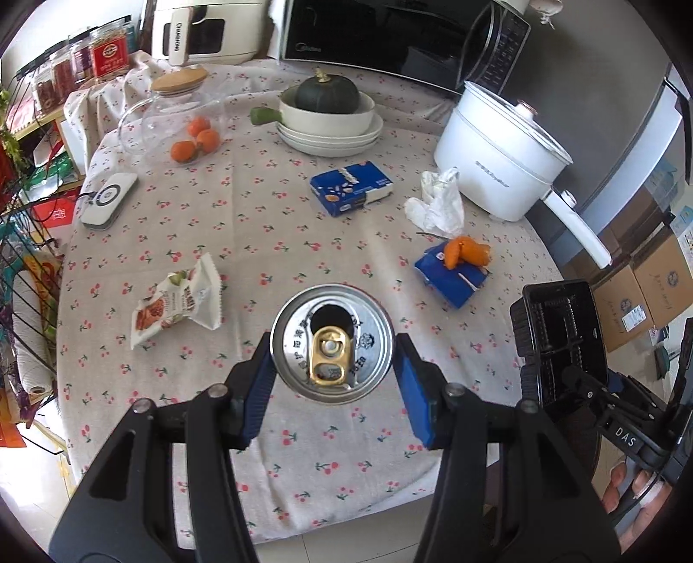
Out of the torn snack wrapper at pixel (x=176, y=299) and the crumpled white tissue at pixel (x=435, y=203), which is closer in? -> Closer: the torn snack wrapper
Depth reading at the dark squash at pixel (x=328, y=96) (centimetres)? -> Its depth is about 31.9 cm.
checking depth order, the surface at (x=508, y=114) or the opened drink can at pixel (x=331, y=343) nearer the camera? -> the opened drink can at pixel (x=331, y=343)
